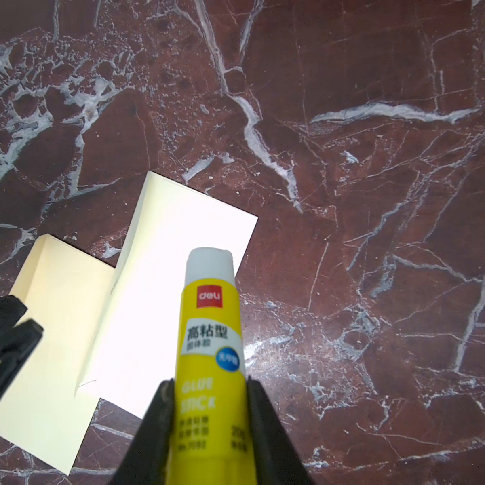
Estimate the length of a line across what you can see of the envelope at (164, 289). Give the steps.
Real span ≈ 22.0 cm
Edge pixels: (118, 406), (203, 194)
Span in pixels = sqrt((203 - 118)^2 + (406 - 194)^2) = 228 px
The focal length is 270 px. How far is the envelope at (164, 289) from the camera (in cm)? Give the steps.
Distance from the camera = focal length * real span / span in pixels = 270 * 22.0 / 228 = 26.1 cm
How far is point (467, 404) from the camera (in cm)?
24.2
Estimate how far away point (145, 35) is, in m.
0.25
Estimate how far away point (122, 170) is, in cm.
26.3
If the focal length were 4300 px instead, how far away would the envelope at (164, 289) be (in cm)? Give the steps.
Distance from the camera = focal length * real span / span in pixels = 4300 * 22.0 / 228 = 414.9 cm
